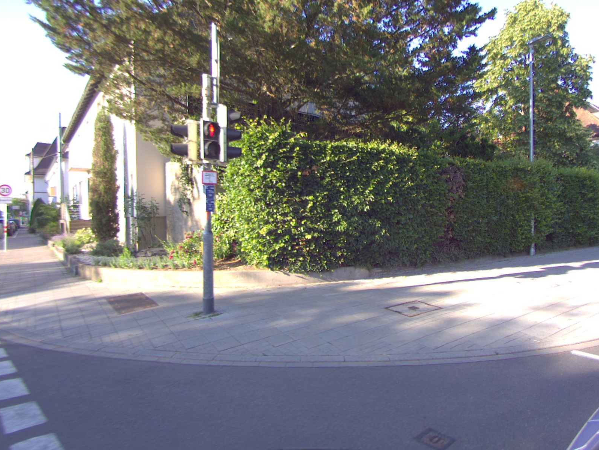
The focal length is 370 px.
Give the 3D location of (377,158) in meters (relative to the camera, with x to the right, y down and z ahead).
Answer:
(1.69, -1.38, 7.95)

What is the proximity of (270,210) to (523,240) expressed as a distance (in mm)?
9260

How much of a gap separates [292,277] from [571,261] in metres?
8.40

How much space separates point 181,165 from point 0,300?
5.17 meters

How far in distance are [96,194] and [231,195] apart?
7.50m

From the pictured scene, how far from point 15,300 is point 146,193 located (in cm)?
623

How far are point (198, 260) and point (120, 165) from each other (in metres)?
7.96

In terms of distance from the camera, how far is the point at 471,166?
9.88m

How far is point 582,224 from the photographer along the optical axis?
14365 millimetres

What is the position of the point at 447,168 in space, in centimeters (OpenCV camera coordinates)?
(379, -140, 939)

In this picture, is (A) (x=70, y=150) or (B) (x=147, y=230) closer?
(B) (x=147, y=230)

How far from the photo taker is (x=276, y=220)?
7.58 metres

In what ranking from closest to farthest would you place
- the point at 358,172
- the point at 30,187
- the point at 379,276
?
the point at 358,172 < the point at 379,276 < the point at 30,187

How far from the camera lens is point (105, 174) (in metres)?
13.3

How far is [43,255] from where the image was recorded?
15.0 m

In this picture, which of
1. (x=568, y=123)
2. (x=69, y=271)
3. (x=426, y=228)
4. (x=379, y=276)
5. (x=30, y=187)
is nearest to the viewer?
(x=379, y=276)

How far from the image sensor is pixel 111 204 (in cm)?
1346

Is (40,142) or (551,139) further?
(40,142)

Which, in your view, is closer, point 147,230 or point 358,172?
point 358,172

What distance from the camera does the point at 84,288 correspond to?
7879mm

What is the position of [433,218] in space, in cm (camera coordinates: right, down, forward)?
(335, -14, 915)

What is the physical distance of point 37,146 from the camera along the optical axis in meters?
64.7

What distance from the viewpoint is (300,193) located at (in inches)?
298
